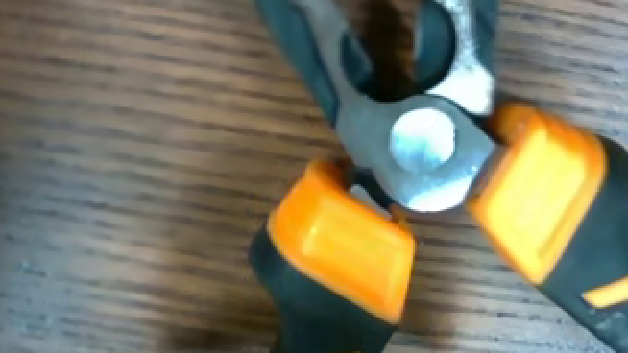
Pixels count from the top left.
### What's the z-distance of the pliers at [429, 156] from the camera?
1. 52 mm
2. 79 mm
2.

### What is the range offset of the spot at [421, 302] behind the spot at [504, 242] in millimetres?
24 mm

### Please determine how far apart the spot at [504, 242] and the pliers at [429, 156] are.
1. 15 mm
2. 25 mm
1.

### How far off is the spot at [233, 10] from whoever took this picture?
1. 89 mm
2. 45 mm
1.

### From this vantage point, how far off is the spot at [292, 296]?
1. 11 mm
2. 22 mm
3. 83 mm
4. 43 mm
3.

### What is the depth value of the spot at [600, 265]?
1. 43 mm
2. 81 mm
2.

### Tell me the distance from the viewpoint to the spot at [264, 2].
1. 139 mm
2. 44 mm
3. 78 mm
3.

